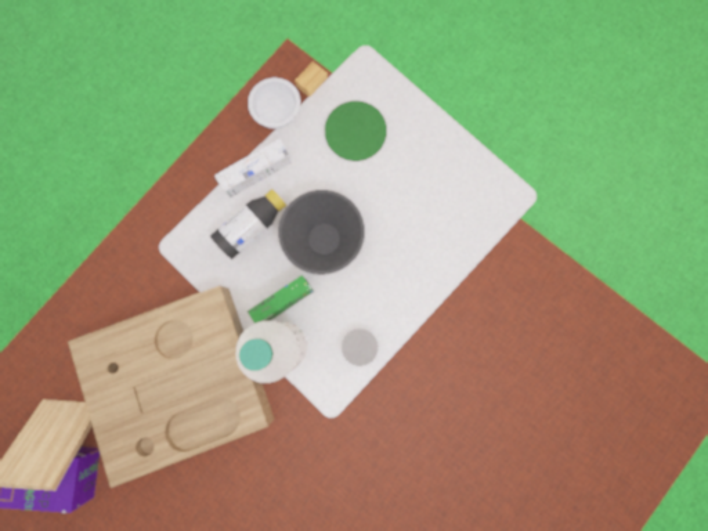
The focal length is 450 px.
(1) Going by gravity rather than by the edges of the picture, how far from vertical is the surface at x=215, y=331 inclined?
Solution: 90°
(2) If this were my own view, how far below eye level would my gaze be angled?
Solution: 82°
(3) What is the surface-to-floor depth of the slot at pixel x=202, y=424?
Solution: 1.2cm
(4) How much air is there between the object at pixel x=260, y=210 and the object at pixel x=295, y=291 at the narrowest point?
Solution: 7.2cm
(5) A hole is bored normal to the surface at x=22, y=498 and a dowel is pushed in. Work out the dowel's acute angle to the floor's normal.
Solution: 0°
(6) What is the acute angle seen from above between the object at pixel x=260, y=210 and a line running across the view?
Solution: 42°
